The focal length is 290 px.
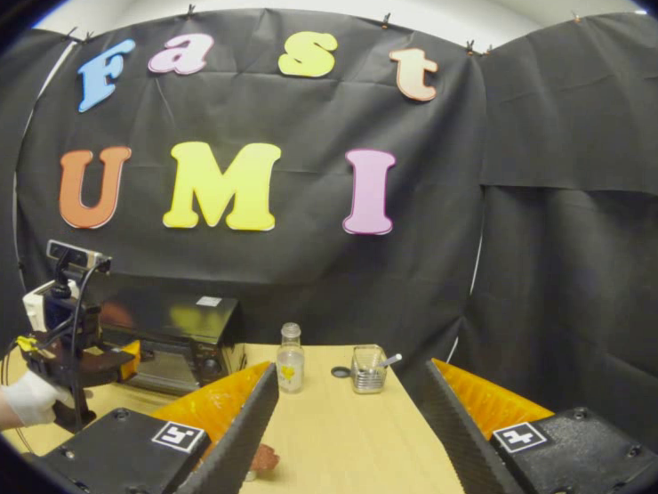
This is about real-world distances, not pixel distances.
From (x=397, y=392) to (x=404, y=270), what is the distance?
1.529 ft

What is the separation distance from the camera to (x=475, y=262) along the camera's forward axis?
94.5 centimetres

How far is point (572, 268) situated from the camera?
21.17 inches

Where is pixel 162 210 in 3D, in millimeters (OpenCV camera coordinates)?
(-525, -134, 777)

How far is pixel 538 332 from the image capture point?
621 millimetres

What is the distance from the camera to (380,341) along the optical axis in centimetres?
95.0

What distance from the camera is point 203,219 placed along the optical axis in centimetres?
82.6

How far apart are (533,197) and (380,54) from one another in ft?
2.583

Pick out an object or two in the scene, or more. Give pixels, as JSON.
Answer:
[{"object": "food", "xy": [263, 460]}]

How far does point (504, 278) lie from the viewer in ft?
2.593

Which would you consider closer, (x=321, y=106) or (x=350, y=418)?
(x=350, y=418)

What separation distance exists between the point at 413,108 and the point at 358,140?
25.6 centimetres

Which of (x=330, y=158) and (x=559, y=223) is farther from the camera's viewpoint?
(x=330, y=158)

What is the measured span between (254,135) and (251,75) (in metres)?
0.272

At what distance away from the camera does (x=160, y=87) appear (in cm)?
70.3

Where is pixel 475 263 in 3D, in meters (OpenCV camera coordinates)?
(0.539, 0.063, 0.947)

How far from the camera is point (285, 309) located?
894 millimetres

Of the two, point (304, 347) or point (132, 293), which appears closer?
point (132, 293)
